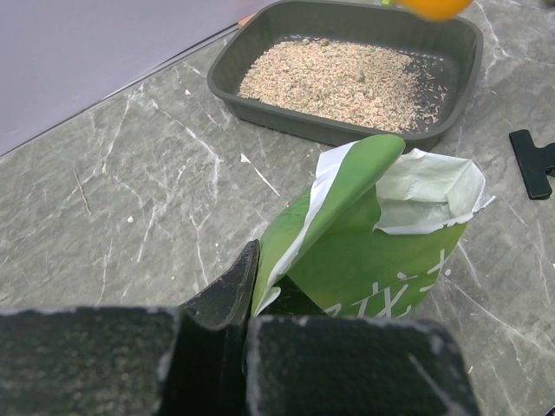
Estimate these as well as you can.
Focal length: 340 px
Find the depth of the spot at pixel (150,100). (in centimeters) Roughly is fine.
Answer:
Around 59 centimetres.
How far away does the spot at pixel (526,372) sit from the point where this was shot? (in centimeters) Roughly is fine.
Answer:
Around 30 centimetres.
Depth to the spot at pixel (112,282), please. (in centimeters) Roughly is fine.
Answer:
Around 42 centimetres.
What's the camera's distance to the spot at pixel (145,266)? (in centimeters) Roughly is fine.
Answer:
Around 42 centimetres.
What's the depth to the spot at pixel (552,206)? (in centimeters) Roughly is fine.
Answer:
Around 38 centimetres.
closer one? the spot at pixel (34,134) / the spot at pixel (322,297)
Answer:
The spot at pixel (322,297).
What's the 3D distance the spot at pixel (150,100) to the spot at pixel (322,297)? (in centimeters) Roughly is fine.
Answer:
Around 54 centimetres.
